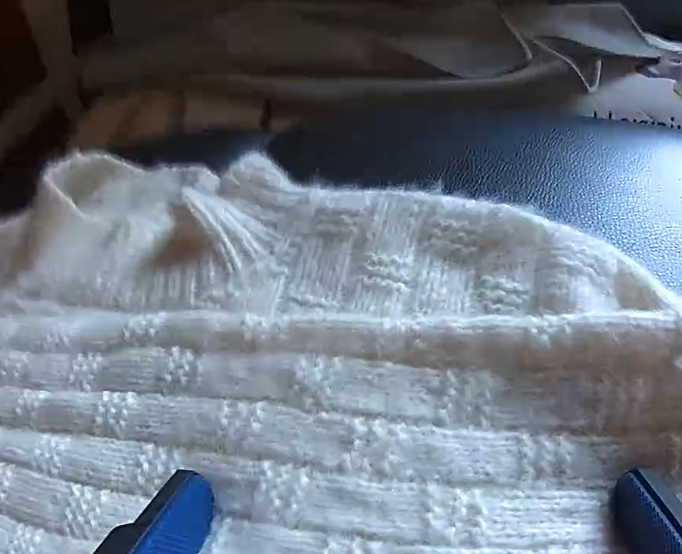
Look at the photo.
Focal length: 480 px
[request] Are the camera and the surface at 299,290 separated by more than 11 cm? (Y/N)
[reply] Y.
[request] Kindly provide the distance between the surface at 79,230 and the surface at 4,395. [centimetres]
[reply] Roughly 9.7 cm.
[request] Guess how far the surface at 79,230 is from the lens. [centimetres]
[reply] Roughly 21.7 cm.
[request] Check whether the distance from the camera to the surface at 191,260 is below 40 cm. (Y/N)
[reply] Y.
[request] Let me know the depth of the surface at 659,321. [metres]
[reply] Roughly 0.103 m.
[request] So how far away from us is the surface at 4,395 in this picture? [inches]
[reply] Roughly 5.7 in.
